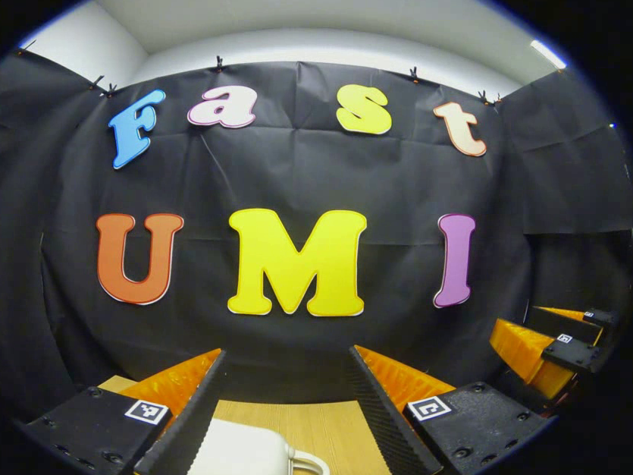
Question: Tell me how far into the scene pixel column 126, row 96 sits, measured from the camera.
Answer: Looks like 44.8 cm.

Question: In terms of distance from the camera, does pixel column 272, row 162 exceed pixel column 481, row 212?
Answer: no

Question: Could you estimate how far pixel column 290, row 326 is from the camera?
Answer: It's 50.5 cm away.

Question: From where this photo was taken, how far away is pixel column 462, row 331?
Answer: Looks like 57.3 cm.

